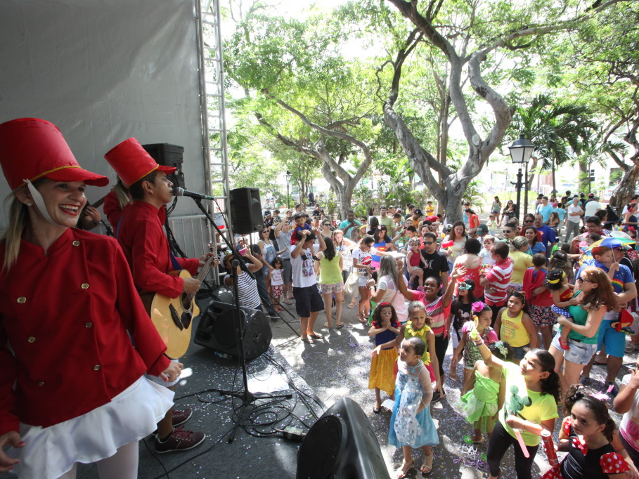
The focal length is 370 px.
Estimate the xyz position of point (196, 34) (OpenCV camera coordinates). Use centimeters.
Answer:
(-194, -325, 592)

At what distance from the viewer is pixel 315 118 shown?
18.9 metres

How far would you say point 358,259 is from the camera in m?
6.35

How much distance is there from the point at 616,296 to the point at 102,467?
184 inches

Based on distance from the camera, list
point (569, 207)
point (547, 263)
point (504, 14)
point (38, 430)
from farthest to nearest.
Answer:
point (569, 207), point (504, 14), point (547, 263), point (38, 430)

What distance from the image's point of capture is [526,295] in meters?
4.87

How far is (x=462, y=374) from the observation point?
473 cm

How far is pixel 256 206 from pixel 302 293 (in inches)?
74.3

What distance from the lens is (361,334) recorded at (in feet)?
20.3

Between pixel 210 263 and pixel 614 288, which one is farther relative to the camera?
pixel 614 288

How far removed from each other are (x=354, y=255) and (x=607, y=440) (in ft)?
14.7

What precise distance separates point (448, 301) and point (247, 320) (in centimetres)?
238

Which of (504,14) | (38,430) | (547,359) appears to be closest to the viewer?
(38,430)

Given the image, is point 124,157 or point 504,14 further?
point 504,14

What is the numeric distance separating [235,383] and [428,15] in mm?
11022

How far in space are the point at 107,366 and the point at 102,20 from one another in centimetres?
540

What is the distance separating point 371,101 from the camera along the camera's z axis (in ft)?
60.6

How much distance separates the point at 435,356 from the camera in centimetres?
376

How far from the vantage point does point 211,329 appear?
169 inches

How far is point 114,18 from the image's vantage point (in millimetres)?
5282

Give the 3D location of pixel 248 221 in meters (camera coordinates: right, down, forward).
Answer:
(-0.85, -0.22, 4.47)

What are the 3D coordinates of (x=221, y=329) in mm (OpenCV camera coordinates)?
(-1091, 997, 4162)

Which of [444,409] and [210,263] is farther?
[444,409]
